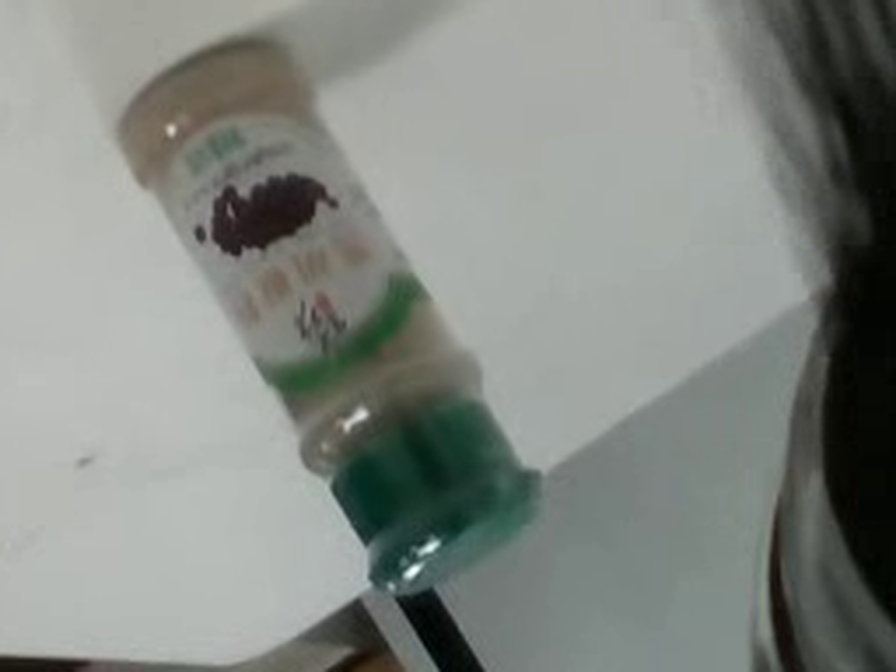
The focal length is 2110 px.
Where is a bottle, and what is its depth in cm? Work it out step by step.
Position in the image: (337, 320)
Edges: (185, 60), (473, 557)
Size in the image = sqrt((473 - 185)**2 + (557 - 60)**2) = 574 px
Physical size ~ 10.4 cm
Distance = focal length * physical size / size in the image = 2110 * 10.4 / 574 = 38.2 cm
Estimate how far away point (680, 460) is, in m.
1.074
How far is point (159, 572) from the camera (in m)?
0.657
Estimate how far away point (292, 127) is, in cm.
39.2
